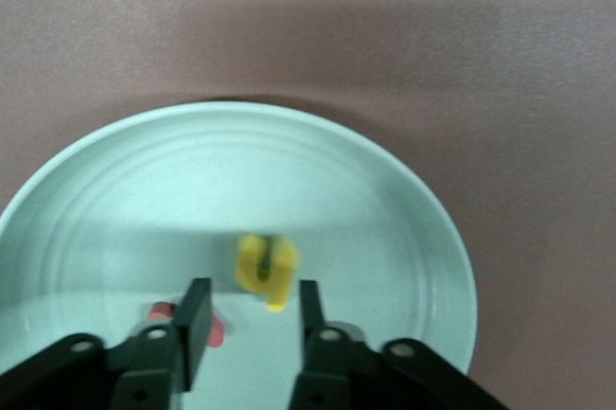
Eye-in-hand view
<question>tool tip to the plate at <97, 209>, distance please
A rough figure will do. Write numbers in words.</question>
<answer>Seventy-eight millimetres</answer>
